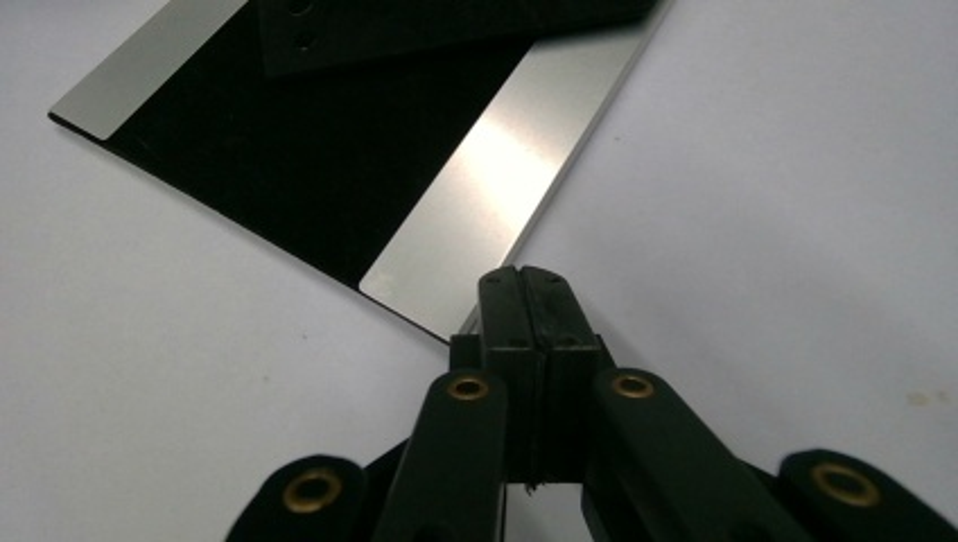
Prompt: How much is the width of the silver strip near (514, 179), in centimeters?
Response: 2.9 cm

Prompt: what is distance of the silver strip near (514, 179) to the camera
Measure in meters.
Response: 0.139 m

